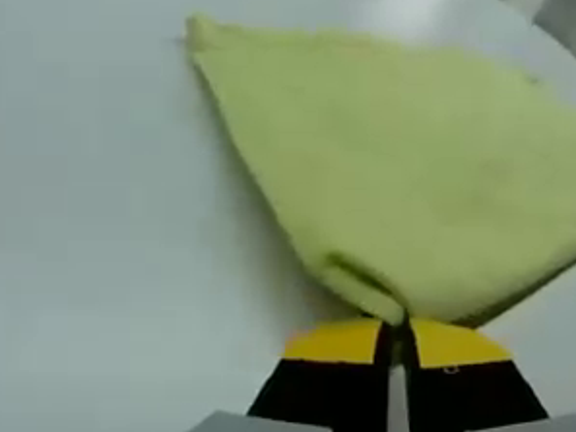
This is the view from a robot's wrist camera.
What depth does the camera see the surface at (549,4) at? Approx. 3832 millimeters.
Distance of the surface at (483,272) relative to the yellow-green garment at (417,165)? Approx. 64 millimeters.
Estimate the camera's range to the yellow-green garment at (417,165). Approx. 189 millimeters.
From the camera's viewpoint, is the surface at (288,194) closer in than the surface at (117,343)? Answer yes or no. No.
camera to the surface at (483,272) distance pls Approx. 150 millimeters.
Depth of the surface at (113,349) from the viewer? Approx. 109 millimeters.
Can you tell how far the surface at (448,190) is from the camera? Approx. 182 millimeters.
